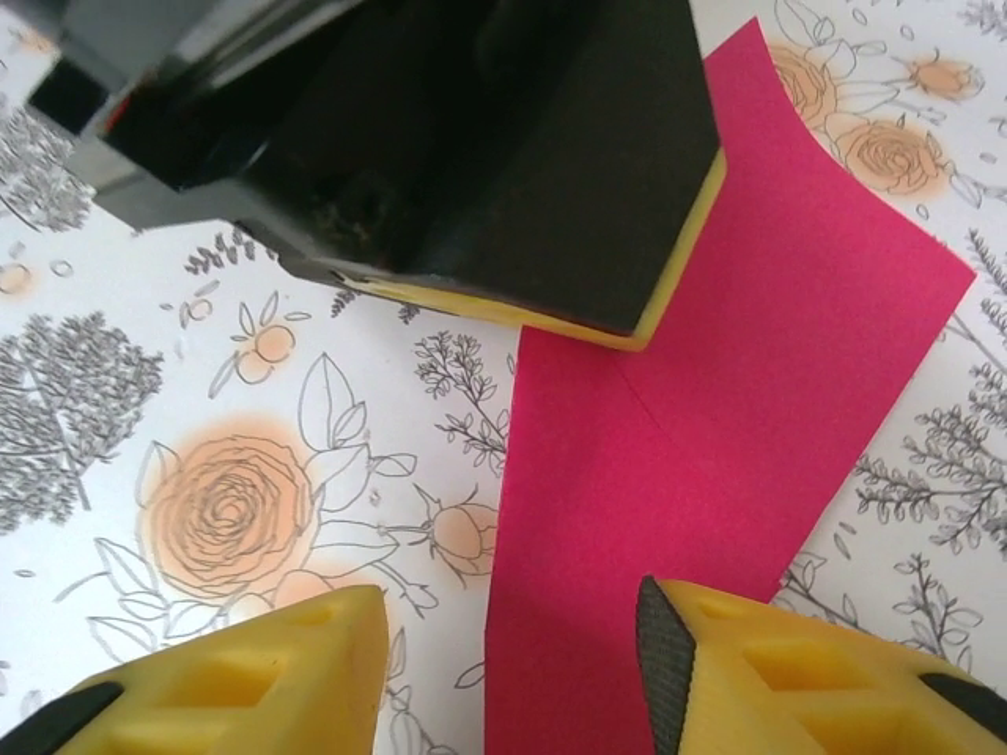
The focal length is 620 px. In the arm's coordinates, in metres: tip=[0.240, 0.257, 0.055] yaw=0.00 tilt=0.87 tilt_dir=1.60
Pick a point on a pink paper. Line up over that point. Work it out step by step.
Pink paper: pixel (689, 456)
Where the gripper would land: (521, 624)
Offset right in the image ~ 0.040 m
Offset up in the image ~ 0.035 m
Image right, in the arm's axes = (cos(yaw), sin(yaw)) = (cos(0.00), sin(0.00)) = (1.000, 0.000)
Image up, in the arm's axes = (-sin(yaw), cos(yaw)) = (0.000, 1.000)
Move = offset right * image right + offset up * image up = 0.040 * (1.000, 0.000) + 0.035 * (0.000, 1.000) = (0.040, 0.035) m
Goal = tip + move = (0.240, 0.257) + (0.040, 0.035) = (0.280, 0.292) m
Length of the move = sqrt(0.040**2 + 0.035**2) = 0.053 m
Lined up to begin with (within 0.02 m)? 0.053 >= 0.02, so no
